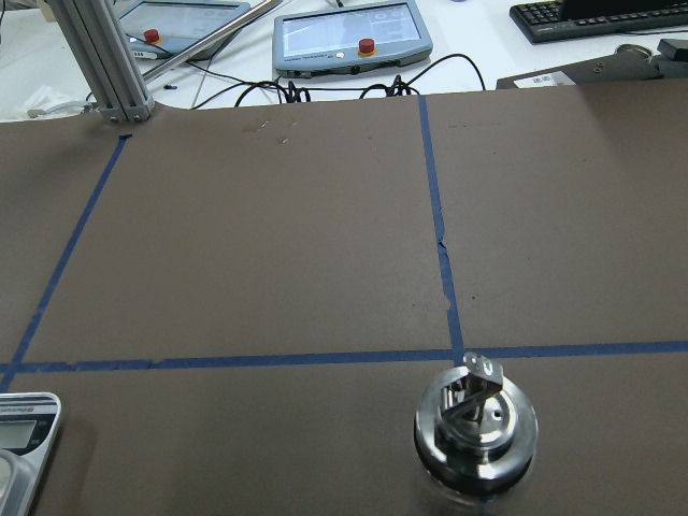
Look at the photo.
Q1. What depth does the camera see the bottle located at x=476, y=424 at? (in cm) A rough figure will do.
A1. Around 20 cm.

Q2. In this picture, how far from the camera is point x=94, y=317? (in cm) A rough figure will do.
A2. Around 47 cm.

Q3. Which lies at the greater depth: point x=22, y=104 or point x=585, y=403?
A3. Point x=22, y=104.

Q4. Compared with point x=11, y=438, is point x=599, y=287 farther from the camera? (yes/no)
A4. Yes.

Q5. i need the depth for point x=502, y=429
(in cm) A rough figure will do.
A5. Around 20 cm.

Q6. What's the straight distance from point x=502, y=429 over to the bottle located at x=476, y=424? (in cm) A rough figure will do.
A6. Around 1 cm.

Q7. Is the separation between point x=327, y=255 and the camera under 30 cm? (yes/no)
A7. No.

